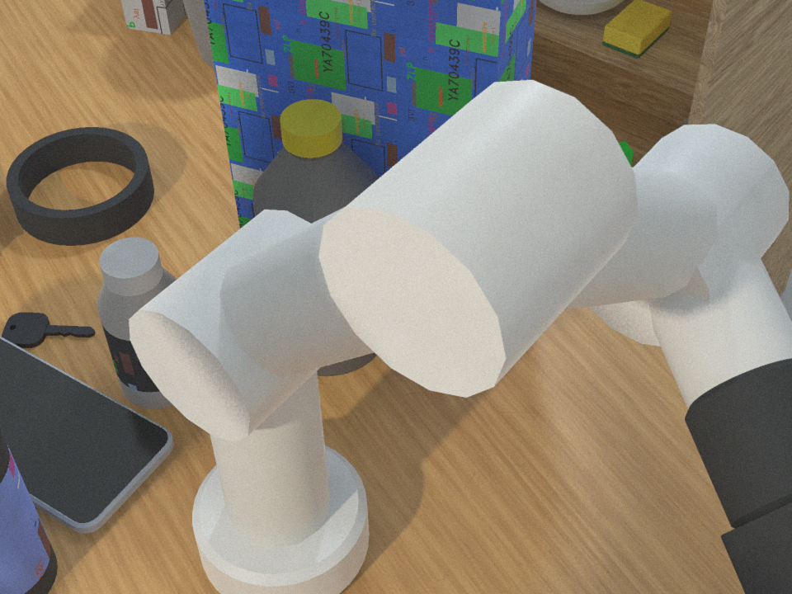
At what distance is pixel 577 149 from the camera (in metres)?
0.322

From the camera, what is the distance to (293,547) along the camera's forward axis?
54.1 centimetres

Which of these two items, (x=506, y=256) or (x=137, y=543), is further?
(x=137, y=543)

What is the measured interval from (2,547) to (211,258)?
0.589 ft

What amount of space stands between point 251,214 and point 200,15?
206mm

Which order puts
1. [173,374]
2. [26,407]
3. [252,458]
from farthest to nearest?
[26,407] > [252,458] > [173,374]

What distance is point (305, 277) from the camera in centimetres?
37.5

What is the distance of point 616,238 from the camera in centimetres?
33.5

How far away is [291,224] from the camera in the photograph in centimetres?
45.7

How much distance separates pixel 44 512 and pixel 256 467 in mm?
165

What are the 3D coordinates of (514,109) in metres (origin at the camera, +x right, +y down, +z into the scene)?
(0.034, -0.053, 0.327)

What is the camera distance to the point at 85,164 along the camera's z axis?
79.1 centimetres

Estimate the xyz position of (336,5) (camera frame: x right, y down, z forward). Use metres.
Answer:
(-0.029, -0.142, 0.564)

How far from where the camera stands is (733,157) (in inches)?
18.18

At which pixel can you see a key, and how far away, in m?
(38,329), 0.681 m

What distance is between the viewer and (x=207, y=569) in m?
0.556

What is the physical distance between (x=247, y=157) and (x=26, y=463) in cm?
20.8

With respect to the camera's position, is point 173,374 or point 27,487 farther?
point 27,487
